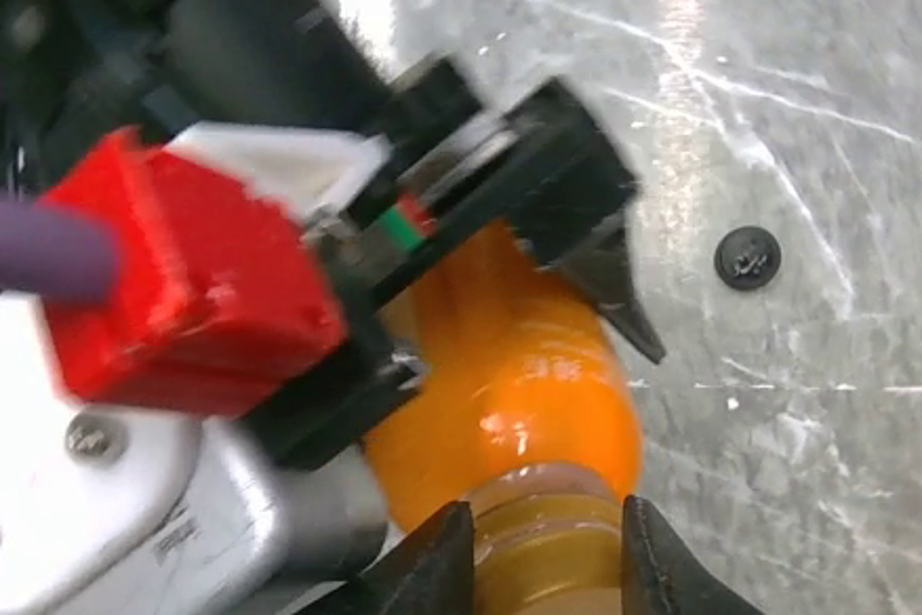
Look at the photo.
Sideways, where's the bottle at pixel [518, 426] compared to the fingertips in cm? 0.5 cm left
How far forward along the approach axis does the bottle at pixel [518, 426] sit relative to the gripper's fingertips in cm? 2.0 cm
